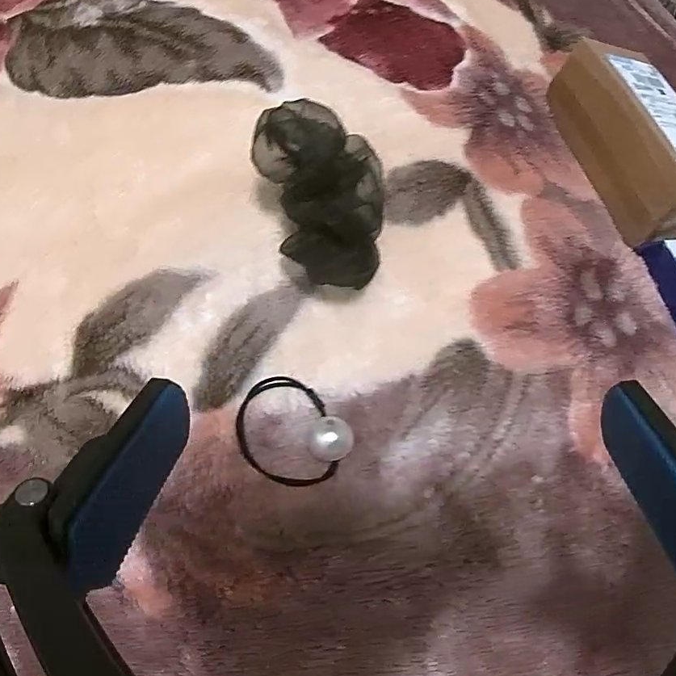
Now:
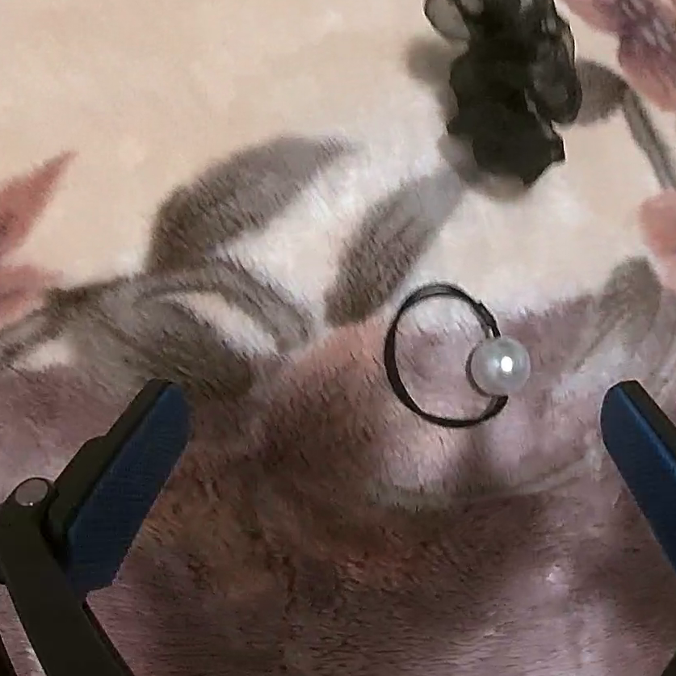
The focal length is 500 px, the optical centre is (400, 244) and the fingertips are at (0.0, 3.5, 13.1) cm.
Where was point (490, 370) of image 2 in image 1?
[319, 442]
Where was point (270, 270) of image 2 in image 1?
[153, 373]
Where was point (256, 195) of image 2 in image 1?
[140, 317]
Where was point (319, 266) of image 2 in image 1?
[187, 368]
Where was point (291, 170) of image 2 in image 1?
[164, 297]
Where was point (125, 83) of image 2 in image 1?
[50, 224]
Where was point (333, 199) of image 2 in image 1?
[195, 318]
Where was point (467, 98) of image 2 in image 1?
[299, 224]
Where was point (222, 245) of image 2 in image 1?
[119, 355]
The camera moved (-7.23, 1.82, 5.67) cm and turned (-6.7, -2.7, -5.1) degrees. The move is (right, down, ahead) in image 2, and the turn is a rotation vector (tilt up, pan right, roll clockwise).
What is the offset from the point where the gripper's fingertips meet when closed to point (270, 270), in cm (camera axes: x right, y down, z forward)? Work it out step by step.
Match in image 1: (153, 373)
Lens distortion: too large to triangulate
Depth by eye ≈ 18.5 cm
Right of the camera = (x − centre x) × depth / focal length = (270 − 400) × 18.5 / 500 = -4.8 cm
Down from the camera = (y − centre y) × depth / focal length = (270 − 244) × 18.5 / 500 = 1.0 cm
Offset = (right, down, depth) − fingertips = (-4.8, 1.0, 18.5) − (0.0, 3.5, 13.1) = (-4.8, -2.5, 5.4) cm
Between the fingers? no
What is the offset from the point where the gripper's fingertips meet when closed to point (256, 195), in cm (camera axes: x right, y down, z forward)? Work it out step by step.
Match in image 1: (140, 317)
Lens distortion: too large to triangulate
Depth by eye ≈ 19.1 cm
Right of the camera ≈ -5.7 cm
Down from the camera ≈ -2.0 cm
Offset = (right, down, depth) − fingertips = (-5.7, -2.0, 19.1) − (0.0, 3.5, 13.1) = (-5.7, -5.5, 6.0) cm
Between the fingers? no
